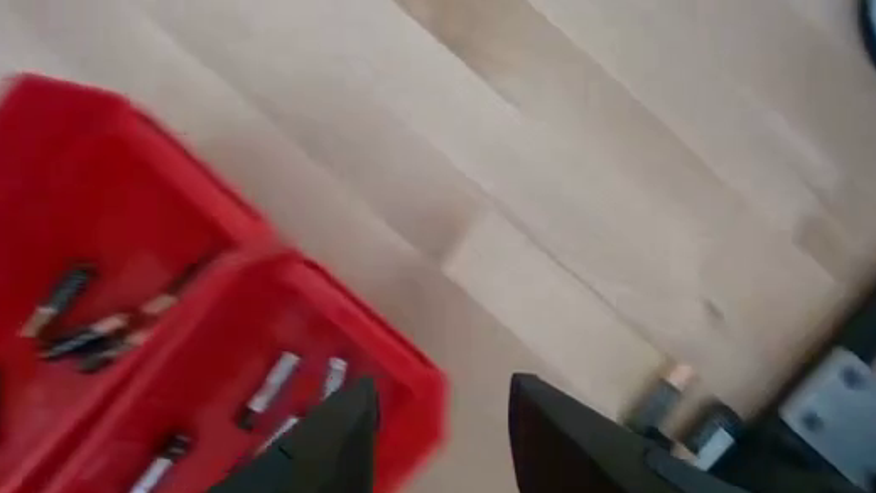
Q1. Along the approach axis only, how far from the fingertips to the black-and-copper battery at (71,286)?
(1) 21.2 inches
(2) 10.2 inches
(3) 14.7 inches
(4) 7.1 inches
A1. (4) 7.1 inches

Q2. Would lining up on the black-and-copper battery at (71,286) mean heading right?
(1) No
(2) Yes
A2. (1) No

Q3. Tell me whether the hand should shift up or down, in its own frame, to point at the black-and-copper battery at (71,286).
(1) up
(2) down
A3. (2) down

